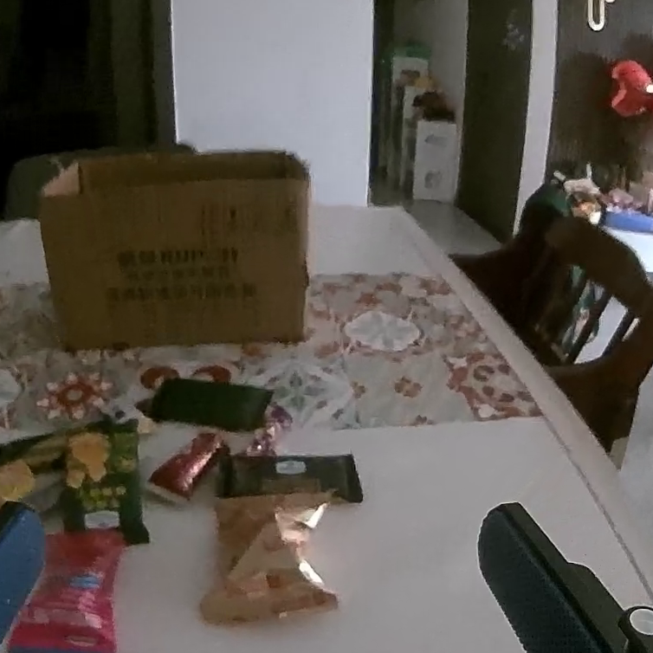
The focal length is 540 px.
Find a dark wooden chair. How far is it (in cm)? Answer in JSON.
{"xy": [592, 306], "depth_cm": 61.4}
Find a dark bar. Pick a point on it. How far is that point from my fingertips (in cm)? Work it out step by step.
Where the fingertips would meet: at (266, 493), depth ~ 12.9 cm
Dark bar: at (289, 476), depth ~ 32.8 cm
Forward = object depth - fingertip depth = 32.8 - 12.9 = 19.9 cm
Right of the fingertips ~ 1.6 cm
Down from the fingertips ~ 4.5 cm
Total distance = sqrt(forward**2 + right**2 + down**2) = sqrt(19.9**2 + 1.6**2 + 4.5**2) = 20.5 cm
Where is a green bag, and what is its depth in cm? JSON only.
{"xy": [103, 475], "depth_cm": 31.2}
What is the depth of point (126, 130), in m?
1.660
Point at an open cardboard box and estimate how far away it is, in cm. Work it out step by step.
Location: (177, 254)
Edges: (44, 252), (309, 242)
Apparent span = sqrt((309 - 44)**2 + (252 - 242)**2) = 265 px
True span ~ 22.9 cm
Depth = focal length * true span / apparent span = 540 * 22.9 / 265 = 46.7 cm
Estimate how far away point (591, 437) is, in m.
0.356
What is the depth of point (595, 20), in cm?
185.8
